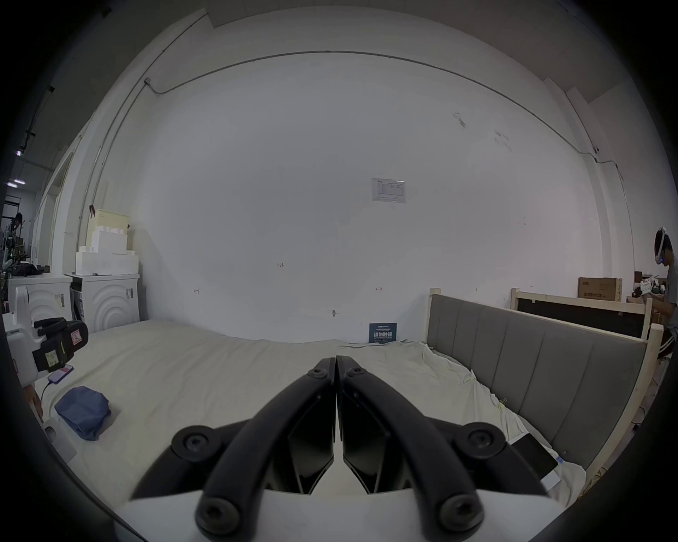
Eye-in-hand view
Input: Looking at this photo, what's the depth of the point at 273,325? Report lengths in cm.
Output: 120.3 cm
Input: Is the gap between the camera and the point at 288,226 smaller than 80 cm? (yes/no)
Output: no
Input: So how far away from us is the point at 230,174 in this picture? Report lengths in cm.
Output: 119.2 cm
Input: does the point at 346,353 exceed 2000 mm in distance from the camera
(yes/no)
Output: no
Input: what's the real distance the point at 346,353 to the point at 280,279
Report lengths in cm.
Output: 59.7 cm
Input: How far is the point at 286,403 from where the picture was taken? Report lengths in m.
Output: 0.062 m
